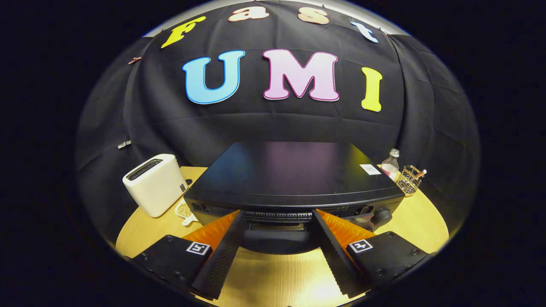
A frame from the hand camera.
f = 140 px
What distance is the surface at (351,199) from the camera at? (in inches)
5.9
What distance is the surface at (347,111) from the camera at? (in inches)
24.1
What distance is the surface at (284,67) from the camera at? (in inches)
19.9
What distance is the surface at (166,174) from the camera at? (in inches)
13.2
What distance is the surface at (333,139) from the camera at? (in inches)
26.6
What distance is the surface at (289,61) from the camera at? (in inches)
19.3
